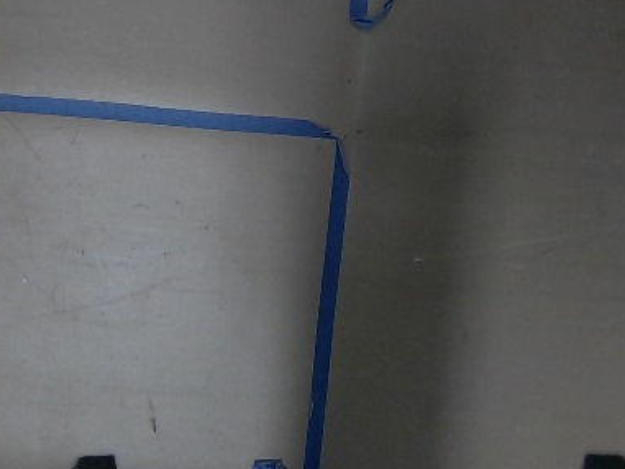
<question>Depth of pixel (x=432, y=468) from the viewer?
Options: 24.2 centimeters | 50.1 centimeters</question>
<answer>50.1 centimeters</answer>
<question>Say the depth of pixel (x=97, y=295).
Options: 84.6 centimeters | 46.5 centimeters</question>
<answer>46.5 centimeters</answer>
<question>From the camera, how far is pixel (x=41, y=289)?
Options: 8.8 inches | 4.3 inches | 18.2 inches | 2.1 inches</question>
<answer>18.2 inches</answer>
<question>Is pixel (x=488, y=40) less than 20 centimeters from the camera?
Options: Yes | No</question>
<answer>No</answer>
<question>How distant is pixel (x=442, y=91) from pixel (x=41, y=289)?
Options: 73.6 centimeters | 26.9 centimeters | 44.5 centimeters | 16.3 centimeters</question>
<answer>26.9 centimeters</answer>
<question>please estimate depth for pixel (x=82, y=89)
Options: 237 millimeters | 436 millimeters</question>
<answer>436 millimeters</answer>
